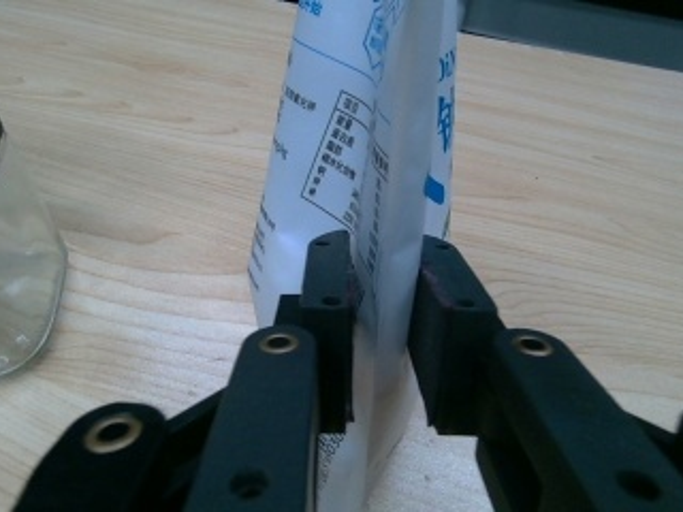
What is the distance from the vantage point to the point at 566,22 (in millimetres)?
1357

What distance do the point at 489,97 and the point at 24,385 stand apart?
0.33 meters

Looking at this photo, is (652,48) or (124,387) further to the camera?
(652,48)

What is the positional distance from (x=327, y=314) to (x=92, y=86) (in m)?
0.33

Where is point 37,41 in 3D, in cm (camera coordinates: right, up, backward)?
(-24.4, 17.2, -36.9)

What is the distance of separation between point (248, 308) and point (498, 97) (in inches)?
10.06

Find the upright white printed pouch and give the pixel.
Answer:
[359, 139]

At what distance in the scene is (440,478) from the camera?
15.2 centimetres

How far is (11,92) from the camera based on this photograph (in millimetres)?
311

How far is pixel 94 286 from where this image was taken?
0.655ft

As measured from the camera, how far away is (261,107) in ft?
1.03

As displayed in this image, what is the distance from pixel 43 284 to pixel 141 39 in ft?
0.88

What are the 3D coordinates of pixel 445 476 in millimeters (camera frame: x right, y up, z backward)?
(34, -73, -153)

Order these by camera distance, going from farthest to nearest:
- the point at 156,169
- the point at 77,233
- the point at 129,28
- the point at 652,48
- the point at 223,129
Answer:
the point at 652,48 → the point at 129,28 → the point at 223,129 → the point at 156,169 → the point at 77,233

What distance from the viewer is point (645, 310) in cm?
20.7

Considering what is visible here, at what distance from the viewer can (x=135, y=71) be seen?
0.34m

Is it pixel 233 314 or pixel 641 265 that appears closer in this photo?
pixel 233 314

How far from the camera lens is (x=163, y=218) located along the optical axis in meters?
0.23
